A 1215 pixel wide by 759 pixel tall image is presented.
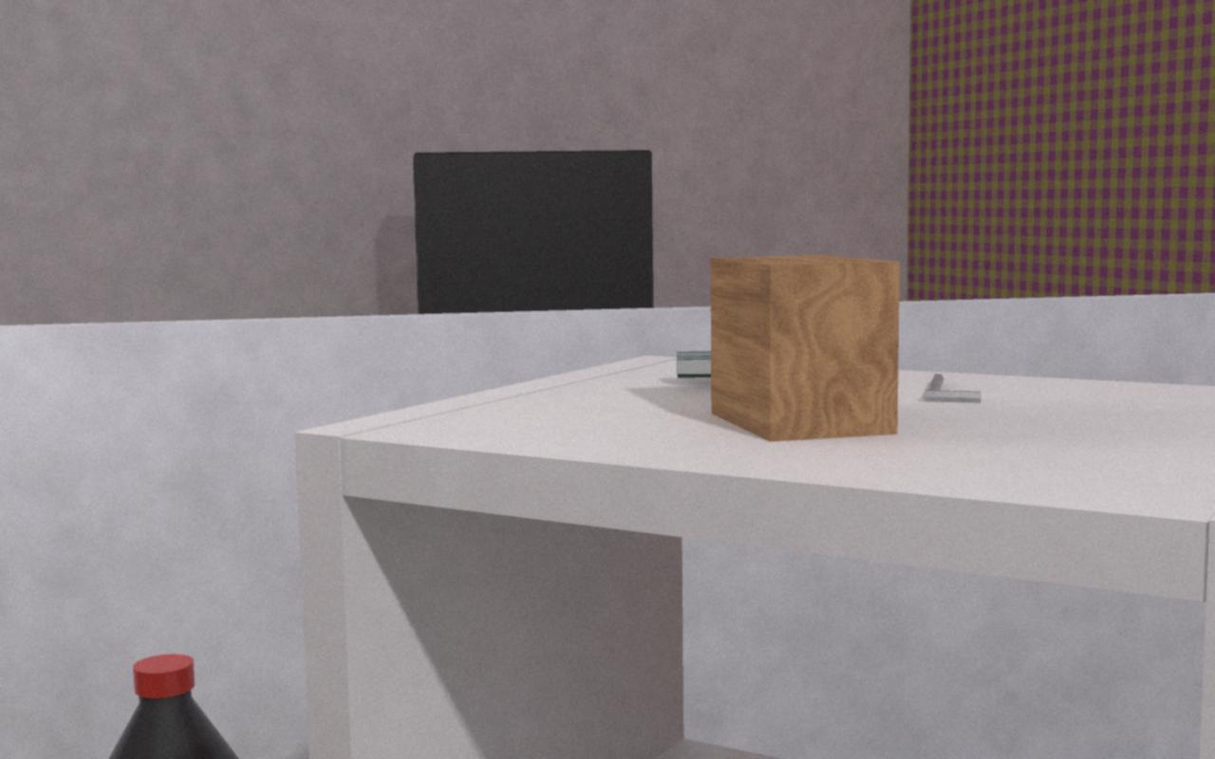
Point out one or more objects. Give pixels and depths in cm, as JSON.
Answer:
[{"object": "hex key", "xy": [949, 396], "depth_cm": 46.0}]

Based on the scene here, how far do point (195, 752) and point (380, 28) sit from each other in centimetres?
250.4

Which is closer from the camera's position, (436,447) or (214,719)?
(436,447)

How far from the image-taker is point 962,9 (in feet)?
11.118

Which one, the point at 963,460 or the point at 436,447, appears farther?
the point at 436,447

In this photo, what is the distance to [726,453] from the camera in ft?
1.232

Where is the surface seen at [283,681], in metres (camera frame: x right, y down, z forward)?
(-0.218, 0.204, 0.943)

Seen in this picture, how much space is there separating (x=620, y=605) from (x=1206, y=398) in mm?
233

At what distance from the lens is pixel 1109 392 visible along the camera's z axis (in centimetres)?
47.8

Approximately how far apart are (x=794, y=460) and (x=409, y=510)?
0.136m

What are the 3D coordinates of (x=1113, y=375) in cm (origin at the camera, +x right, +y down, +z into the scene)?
(36.3, -0.3, 100.2)

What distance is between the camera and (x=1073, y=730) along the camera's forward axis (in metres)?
1.034

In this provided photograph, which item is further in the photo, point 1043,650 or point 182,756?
point 1043,650

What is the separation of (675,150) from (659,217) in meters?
0.165

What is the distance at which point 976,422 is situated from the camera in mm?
420

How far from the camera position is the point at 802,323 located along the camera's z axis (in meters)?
0.390

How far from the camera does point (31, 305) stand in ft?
9.125

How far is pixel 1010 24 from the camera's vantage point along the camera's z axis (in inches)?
127.48
